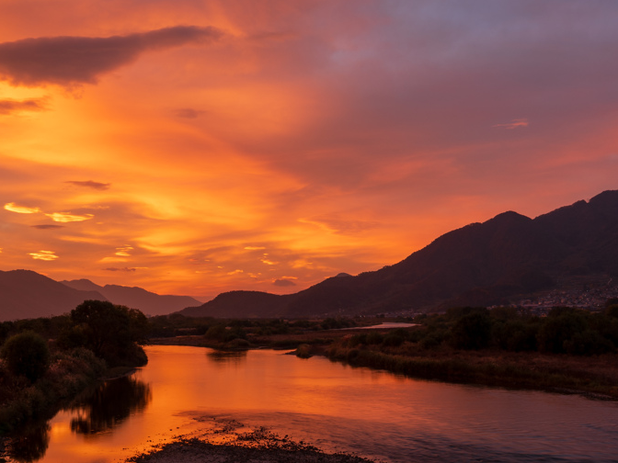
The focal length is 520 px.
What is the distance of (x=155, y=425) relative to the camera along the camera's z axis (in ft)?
130

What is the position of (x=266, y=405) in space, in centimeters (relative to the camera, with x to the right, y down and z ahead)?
(-418, 1675, 4875)

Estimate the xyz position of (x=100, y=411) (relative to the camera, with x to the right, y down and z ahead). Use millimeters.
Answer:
(-19515, 16873, 46631)

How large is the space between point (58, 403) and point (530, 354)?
65.8 m

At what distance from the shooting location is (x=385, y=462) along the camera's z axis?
95.2 feet

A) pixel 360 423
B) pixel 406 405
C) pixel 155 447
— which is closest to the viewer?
pixel 155 447

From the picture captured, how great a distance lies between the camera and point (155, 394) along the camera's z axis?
56328mm

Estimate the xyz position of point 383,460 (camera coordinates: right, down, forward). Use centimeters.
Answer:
(416, 1314, 2943)

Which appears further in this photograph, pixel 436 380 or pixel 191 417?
pixel 436 380

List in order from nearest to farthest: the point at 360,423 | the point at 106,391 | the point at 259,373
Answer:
the point at 360,423 → the point at 106,391 → the point at 259,373

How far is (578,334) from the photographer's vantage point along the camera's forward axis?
78105 mm

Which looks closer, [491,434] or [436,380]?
[491,434]

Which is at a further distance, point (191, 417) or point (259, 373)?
point (259, 373)

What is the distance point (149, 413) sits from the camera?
148 ft

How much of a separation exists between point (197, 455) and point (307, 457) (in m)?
6.67

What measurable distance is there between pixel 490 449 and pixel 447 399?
19713 millimetres

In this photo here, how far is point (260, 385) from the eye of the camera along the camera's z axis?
63.4 metres

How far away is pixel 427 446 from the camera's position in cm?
3279

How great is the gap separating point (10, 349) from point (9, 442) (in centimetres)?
1904

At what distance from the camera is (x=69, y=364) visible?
64.0 meters

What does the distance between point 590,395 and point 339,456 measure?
33.3m

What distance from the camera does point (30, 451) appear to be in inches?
1246

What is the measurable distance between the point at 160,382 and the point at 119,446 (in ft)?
112
